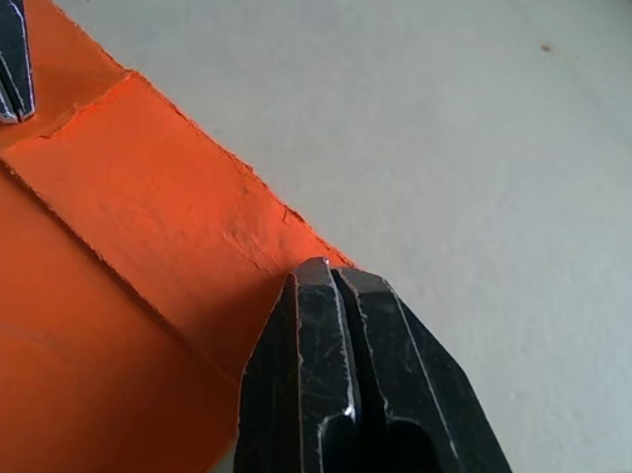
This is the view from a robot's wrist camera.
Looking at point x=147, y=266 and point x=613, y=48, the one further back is point x=613, y=48.
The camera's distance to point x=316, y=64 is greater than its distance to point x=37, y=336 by 47 millimetres.
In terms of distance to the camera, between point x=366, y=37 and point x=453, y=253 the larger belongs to point x=366, y=37.
